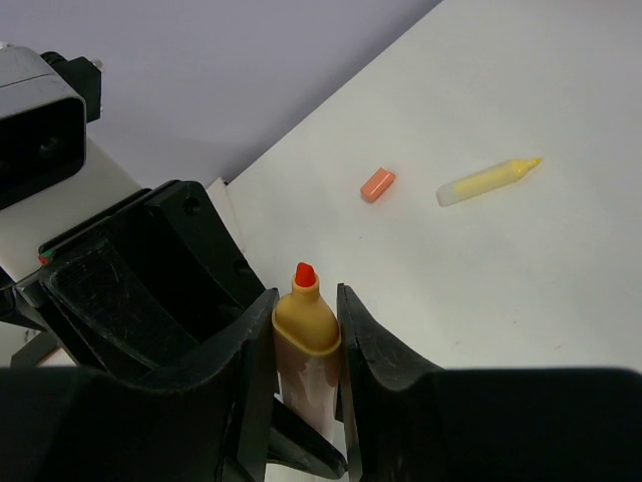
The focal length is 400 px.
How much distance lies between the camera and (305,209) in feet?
1.79

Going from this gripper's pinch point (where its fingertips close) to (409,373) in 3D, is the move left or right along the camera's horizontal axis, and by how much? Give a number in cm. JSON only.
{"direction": "right", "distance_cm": 2.1}

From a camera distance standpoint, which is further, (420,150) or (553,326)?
(420,150)

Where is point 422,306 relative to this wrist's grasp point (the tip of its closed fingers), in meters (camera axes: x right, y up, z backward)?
(0.105, -0.043, -0.246)

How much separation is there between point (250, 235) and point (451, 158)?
0.30m

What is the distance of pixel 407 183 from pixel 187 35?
13.64 inches

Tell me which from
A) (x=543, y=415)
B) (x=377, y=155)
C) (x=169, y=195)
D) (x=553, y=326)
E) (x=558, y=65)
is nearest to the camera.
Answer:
(x=543, y=415)

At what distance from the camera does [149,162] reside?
0.62 m

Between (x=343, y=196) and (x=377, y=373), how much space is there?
453 millimetres

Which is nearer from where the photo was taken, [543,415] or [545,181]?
[543,415]

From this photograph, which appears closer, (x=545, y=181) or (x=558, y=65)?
(x=545, y=181)

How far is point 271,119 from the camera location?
0.64 metres

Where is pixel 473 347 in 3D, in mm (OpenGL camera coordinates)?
(135, -93, -352)

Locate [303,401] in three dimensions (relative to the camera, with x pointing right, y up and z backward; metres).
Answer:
(-0.007, -0.053, -0.133)

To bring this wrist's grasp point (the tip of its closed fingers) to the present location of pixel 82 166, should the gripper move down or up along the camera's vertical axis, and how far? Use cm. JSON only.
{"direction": "up", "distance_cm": 4.8}

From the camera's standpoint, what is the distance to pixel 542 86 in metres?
0.42

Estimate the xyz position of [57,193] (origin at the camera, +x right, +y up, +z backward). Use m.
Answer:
(-0.096, 0.018, -0.143)

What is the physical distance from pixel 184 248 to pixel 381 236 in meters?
0.33

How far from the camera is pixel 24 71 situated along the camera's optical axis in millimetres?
115

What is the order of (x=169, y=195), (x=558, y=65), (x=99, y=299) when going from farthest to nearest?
(x=558, y=65) > (x=169, y=195) > (x=99, y=299)

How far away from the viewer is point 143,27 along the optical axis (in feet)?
1.61

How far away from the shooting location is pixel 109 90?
20.86 inches

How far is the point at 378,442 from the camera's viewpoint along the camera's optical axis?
59mm

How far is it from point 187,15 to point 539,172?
1.502 ft

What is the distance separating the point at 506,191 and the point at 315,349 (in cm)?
35.0

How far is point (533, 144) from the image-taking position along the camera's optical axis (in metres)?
0.40

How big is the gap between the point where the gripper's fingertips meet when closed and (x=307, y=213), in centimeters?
39.5
